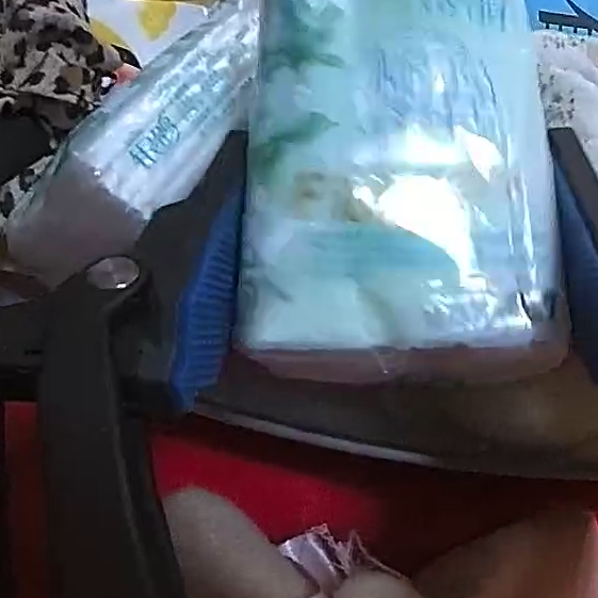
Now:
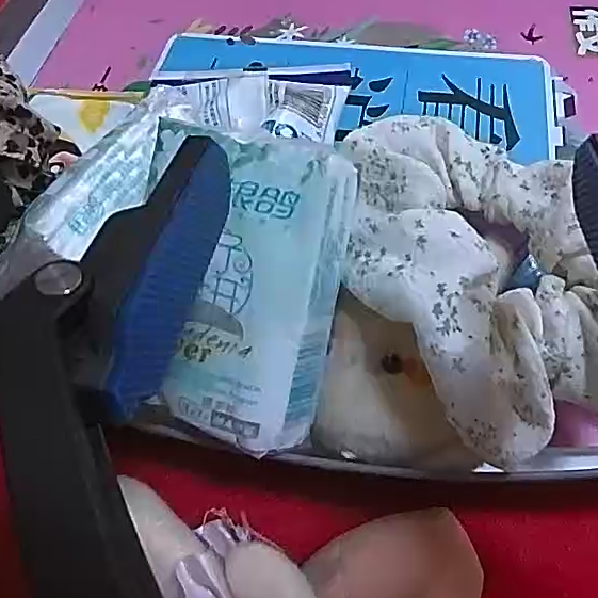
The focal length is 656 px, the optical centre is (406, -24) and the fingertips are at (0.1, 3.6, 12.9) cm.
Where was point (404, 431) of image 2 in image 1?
[552, 418]
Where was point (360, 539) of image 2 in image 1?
[484, 551]
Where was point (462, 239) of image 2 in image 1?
out of view
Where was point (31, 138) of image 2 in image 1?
[87, 70]
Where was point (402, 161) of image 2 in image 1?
[570, 80]
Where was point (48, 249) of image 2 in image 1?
[101, 188]
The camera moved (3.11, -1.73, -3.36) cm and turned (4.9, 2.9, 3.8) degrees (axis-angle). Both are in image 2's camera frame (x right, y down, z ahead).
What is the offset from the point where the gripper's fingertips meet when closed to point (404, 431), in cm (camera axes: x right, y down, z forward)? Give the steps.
Match in image 1: (552, 418)
Lens distortion: too large to triangulate
Estimated depth ~ 13.3 cm
Right of the camera ~ 0.0 cm
Down from the camera ~ 11.2 cm
Offset = (right, down, depth) - fingertips = (0.0, 11.2, 13.3) - (0.1, 3.6, 12.9) = (-0.1, 7.6, 0.4) cm
Between the fingers? no
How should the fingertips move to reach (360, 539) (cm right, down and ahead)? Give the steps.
Match in image 1: (484, 551)
Lens distortion: too large to triangulate
Estimated depth ~ 11.3 cm
Right of the camera ~ -1.1 cm
Down from the camera ~ 13.4 cm
Offset = (right, down, depth) - fingertips = (-1.1, 13.4, 11.3) - (0.1, 3.6, 12.9) = (-1.2, 9.8, -1.6) cm
Between the fingers? no
